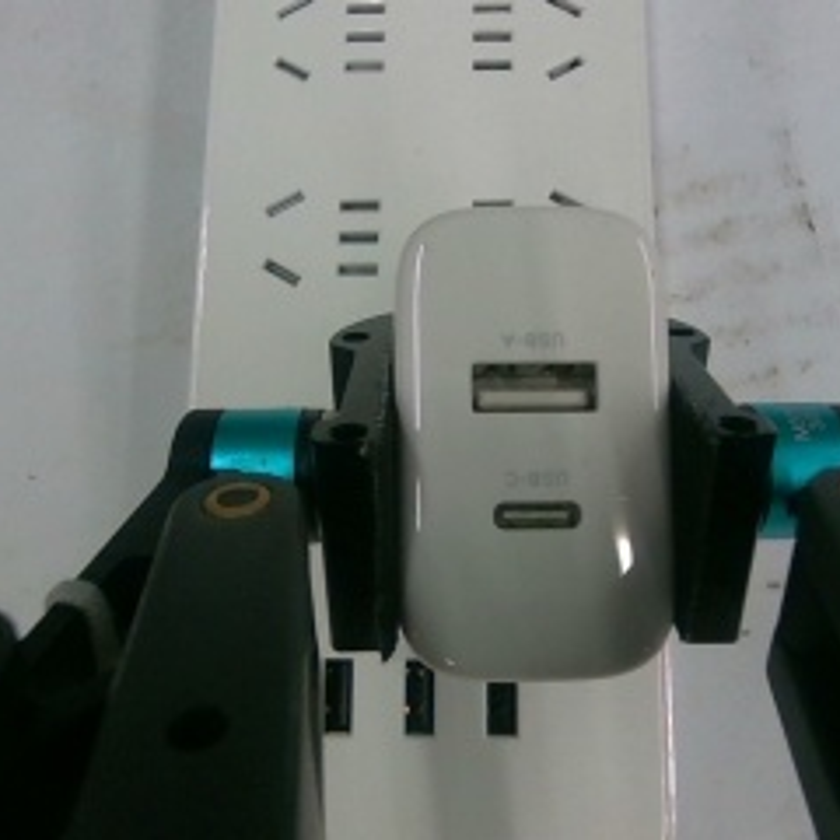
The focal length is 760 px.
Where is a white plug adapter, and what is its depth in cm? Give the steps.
Location: (530, 323)
Edge pixels: (528, 210), (537, 675)
Span in the image = sqrt((537 - 528)^2 + (675 - 210)^2) = 465 px
Physical span: about 5.7 cm
Depth = focal length * physical span / span in the image = 760 * 5.7 / 465 = 9.3 cm
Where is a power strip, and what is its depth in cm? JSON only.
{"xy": [407, 110], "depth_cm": 14.8}
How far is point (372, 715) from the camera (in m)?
0.129
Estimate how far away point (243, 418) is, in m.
0.091
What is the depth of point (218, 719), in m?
0.051
